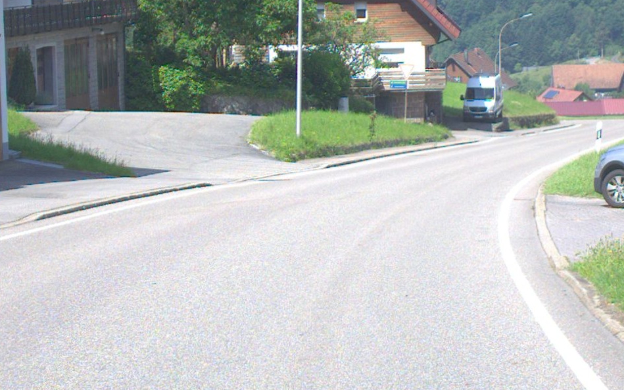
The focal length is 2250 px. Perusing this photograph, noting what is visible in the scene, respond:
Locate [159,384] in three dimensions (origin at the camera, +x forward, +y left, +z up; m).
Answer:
(13.08, 0.89, -1.09)

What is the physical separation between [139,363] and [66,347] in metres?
1.09

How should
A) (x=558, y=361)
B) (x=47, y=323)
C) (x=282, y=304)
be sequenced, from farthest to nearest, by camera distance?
(x=282, y=304) > (x=47, y=323) > (x=558, y=361)

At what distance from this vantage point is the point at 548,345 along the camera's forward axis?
15673mm

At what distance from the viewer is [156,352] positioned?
14.8 m

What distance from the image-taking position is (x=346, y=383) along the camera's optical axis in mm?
13246

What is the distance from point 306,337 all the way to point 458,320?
6.08 feet

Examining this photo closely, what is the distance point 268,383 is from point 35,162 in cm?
3873

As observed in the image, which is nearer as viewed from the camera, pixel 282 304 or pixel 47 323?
pixel 47 323

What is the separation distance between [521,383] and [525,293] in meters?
6.74

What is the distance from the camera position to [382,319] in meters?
17.4

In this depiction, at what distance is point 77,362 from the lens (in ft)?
46.3

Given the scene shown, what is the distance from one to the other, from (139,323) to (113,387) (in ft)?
12.9

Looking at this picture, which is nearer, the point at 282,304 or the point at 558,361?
the point at 558,361

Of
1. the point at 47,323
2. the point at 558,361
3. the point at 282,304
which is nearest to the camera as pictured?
the point at 558,361

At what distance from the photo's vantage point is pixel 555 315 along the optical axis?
59.1 ft

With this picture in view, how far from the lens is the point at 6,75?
49.8 meters

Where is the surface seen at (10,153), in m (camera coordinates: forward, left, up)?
(49.97, 6.69, 0.91)

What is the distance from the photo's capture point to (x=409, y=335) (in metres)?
16.2

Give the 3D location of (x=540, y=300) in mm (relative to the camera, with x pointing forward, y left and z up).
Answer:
(19418, -1967, -896)

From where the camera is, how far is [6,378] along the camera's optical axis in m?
13.4

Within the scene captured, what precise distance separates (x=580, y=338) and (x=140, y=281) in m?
6.02
